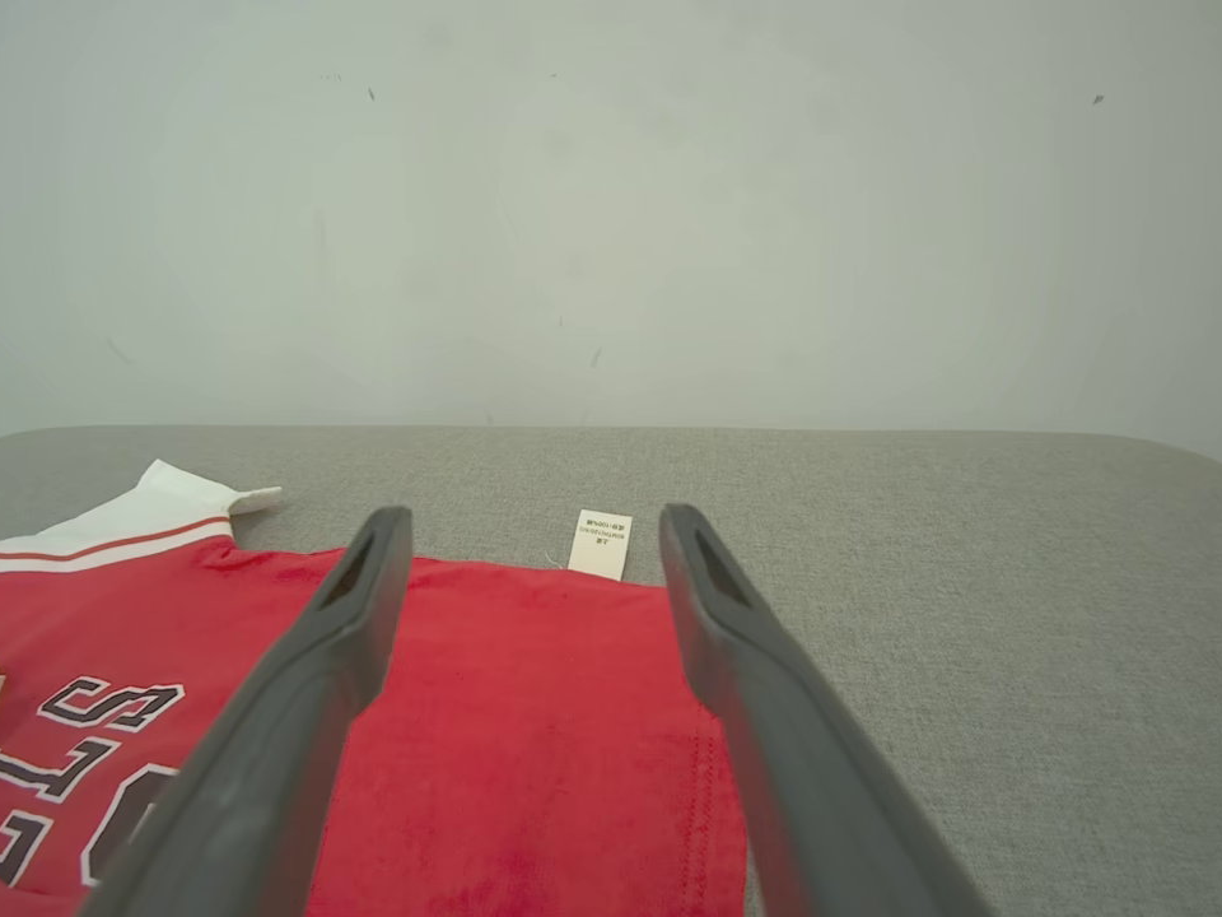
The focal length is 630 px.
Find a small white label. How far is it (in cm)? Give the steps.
Location: (602, 530)
Edges: (594, 573), (606, 513)
Size in the image = √((606 - 594)² + (573 - 513)²) = 61 px
True size ≈ 2.9 cm
Depth = focal length · true size / size in the image = 630 · 2.9 / 61 = 30.0 cm
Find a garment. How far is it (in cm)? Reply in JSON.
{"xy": [535, 794], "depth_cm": 20.7}
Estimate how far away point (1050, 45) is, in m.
0.423
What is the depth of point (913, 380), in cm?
55.2
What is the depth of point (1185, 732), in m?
0.211
